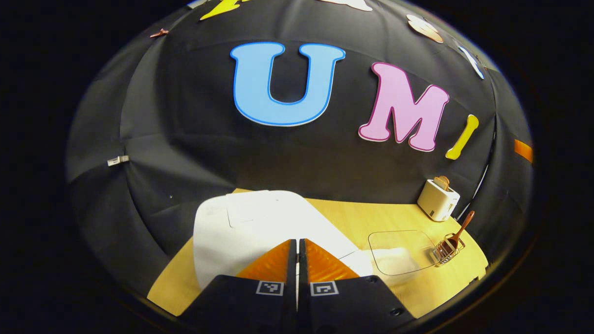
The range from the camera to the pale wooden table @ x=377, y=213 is 572 millimeters.
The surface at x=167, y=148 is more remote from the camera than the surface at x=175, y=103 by 76 millimeters.
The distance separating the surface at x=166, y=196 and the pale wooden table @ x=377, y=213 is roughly 939 millimeters.
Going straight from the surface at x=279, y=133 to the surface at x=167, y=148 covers 482 millimeters.
